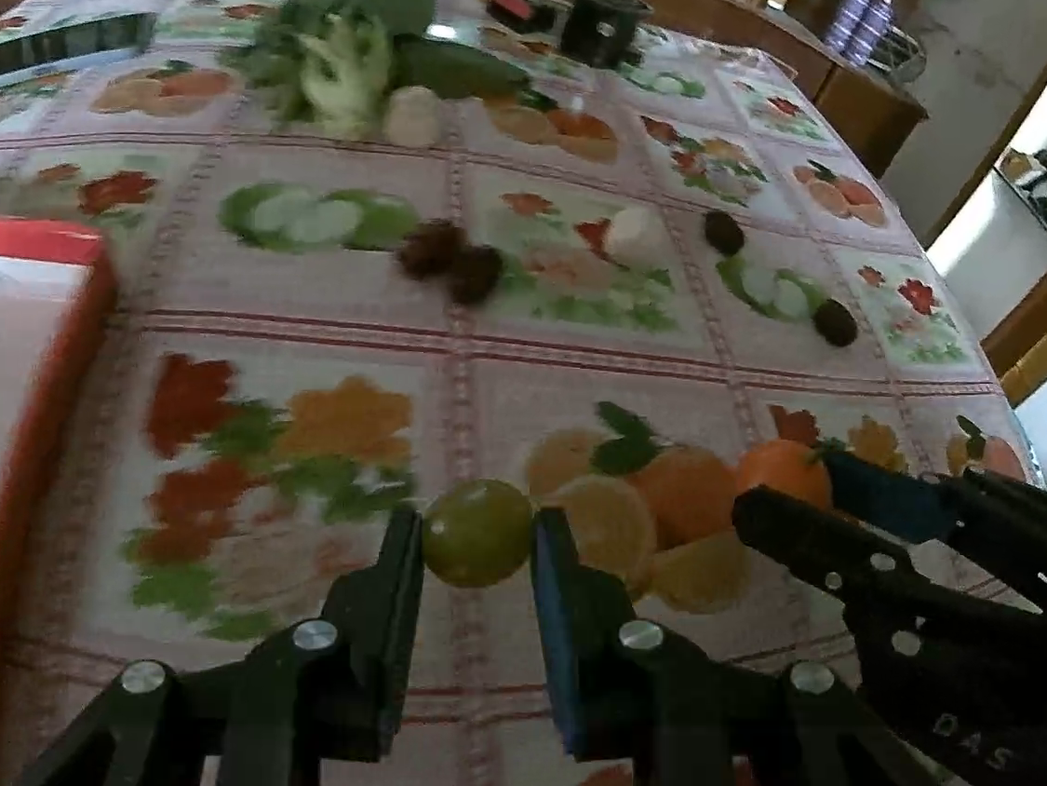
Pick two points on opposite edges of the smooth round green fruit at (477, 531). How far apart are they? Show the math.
Real size ≈ 2.3 cm
Endpoints: (475, 588), (480, 479)
Size in the image = √((480 - 475)² + (588 - 479)²) = 109 px
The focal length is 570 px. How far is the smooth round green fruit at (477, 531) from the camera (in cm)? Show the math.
Depth = focal length × real size / size in the image = 570 × 2.3 / 109 = 12.0 cm
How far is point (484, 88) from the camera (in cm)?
32.8
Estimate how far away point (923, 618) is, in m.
0.09
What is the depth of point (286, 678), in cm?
6.7
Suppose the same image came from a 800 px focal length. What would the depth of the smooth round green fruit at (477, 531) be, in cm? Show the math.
Depth = focal length × real size / size in the image = 800 × 2.3 / 109 = 16.9 cm
